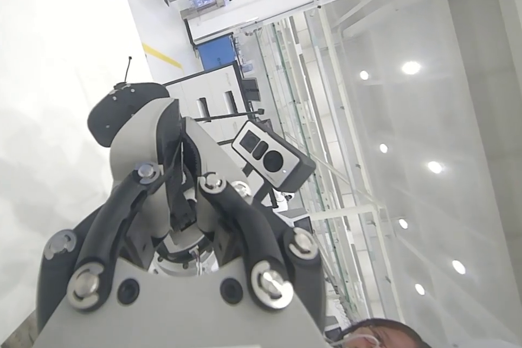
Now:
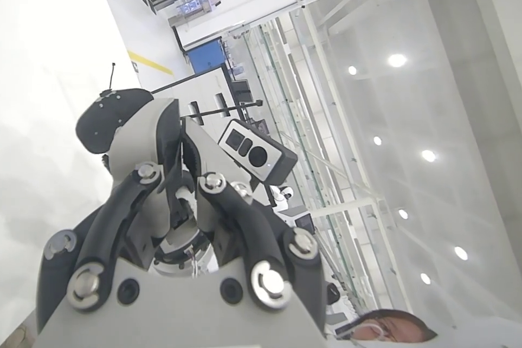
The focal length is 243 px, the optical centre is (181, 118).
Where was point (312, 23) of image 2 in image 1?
[327, 24]
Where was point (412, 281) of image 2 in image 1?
[406, 291]
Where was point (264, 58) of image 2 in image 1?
[275, 57]
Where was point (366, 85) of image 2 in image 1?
[376, 91]
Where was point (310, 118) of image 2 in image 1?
[317, 121]
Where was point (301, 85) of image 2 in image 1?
[310, 87]
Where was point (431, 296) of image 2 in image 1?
[424, 307]
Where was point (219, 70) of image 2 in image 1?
[230, 67]
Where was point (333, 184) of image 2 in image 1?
[334, 188]
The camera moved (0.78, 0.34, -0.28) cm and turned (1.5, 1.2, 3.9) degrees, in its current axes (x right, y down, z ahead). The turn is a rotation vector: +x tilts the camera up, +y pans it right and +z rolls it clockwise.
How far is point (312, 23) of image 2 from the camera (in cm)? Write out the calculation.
Same point in image 1: (327, 24)
Lens distortion: small
Without the rotation = (327, 24) rotated by (-1.5, -1.2, -3.9) degrees = (312, 23)
Parallax in x = 312 - 312 = 0 px, too small to triangulate
Depth by eye ≈ 430.4 cm
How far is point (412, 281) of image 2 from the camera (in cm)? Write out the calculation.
Same point in image 1: (406, 291)
Lens distortion: too large to triangulate
Depth by eye ≈ 385.3 cm
